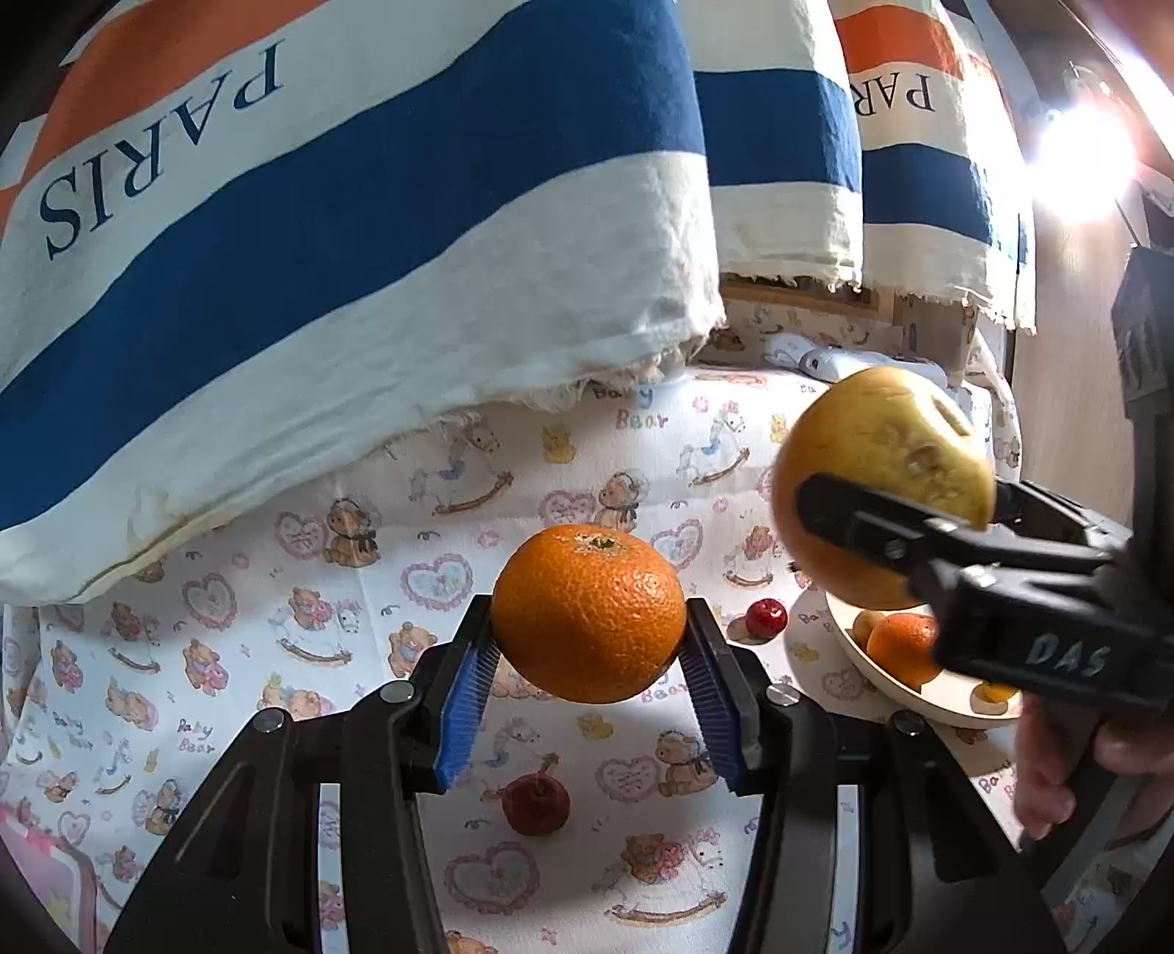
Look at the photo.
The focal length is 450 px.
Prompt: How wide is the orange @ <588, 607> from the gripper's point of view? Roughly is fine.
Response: 4 cm

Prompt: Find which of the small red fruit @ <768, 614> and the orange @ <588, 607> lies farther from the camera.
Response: The small red fruit

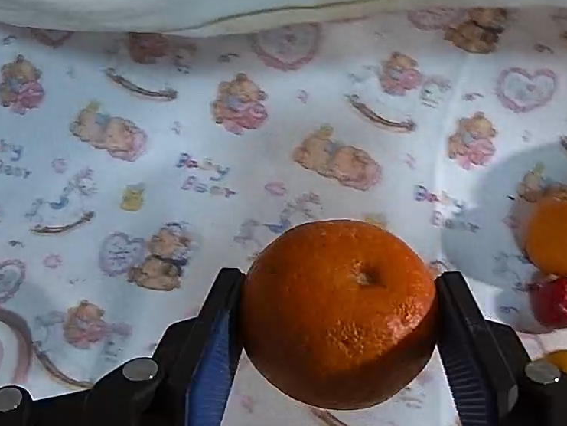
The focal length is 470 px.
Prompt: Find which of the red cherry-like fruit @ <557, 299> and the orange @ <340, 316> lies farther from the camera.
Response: The red cherry-like fruit

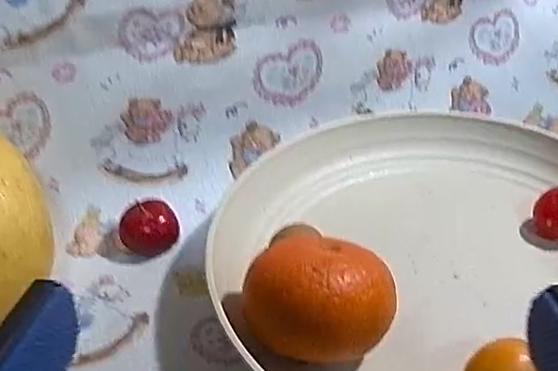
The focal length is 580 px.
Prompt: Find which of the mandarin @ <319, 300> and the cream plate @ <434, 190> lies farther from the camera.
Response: The cream plate

